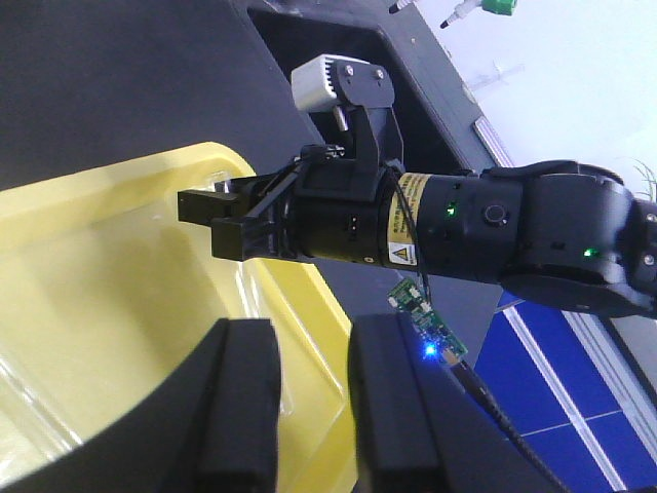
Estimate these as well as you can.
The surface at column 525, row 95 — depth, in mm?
1369mm.
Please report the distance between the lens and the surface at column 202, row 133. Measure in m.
0.470m.
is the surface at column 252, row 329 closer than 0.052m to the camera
No.
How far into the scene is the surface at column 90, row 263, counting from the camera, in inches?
12.7in.
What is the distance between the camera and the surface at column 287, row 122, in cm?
59.5cm.
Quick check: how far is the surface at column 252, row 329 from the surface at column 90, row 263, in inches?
9.8in.
